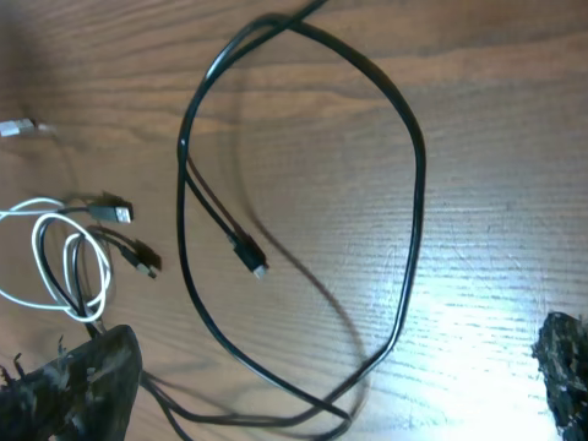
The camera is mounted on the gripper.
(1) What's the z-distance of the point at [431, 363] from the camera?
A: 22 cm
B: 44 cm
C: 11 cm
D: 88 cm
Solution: A
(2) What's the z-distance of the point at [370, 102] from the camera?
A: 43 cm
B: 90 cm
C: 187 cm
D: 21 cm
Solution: D
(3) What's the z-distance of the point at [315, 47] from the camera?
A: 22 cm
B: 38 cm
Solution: A
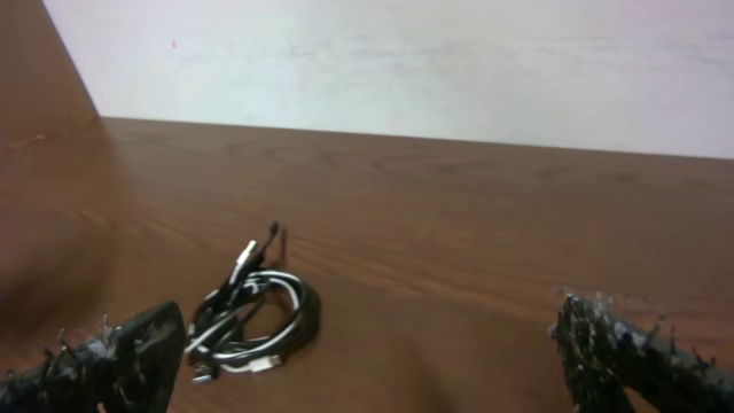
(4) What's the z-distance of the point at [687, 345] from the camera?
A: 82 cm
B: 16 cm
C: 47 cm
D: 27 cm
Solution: D
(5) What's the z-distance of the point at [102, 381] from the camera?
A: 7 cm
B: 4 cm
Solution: A
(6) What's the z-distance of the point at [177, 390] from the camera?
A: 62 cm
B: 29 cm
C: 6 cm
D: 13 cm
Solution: B
